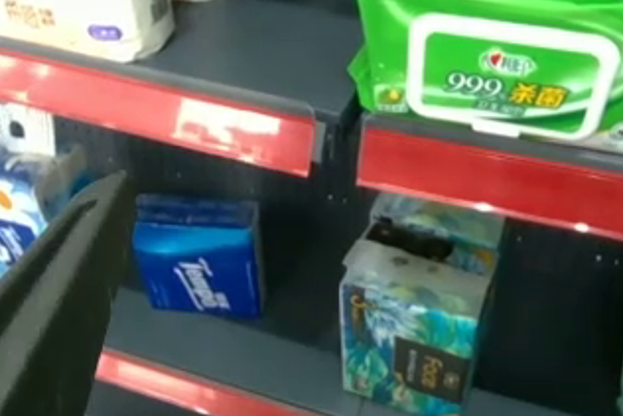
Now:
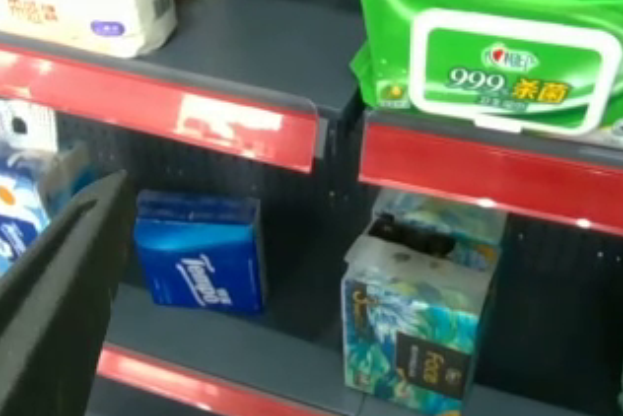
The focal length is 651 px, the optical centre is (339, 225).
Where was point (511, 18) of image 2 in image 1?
[509, 23]
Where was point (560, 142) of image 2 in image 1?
[558, 147]
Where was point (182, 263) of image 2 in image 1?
[180, 267]
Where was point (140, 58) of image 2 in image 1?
[138, 62]
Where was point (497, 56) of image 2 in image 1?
[495, 60]
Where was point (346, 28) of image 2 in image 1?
[343, 32]
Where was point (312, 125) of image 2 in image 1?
[310, 129]
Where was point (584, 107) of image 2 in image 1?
[582, 111]
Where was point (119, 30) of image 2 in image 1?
[116, 34]
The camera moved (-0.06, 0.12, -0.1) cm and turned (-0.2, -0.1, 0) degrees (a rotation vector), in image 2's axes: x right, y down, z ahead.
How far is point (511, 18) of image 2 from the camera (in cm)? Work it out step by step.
Match in image 1: (509, 23)
Lens distortion: small
With the camera's turn undone = (509, 23) rotated by (0.2, 0.1, 0) degrees = (510, 20)
Disparity in y = 20 - 18 = 2 px, too small to triangulate
Estimated depth ≈ 35.3 cm
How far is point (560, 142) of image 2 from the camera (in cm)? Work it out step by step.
Match in image 1: (558, 147)
Lens distortion: small
With the camera's turn undone = (558, 147) rotated by (0.2, 0.1, 0) degrees = (559, 145)
Disparity in y = 145 - 142 = 3 px, too small to triangulate
Estimated depth ≈ 39.9 cm
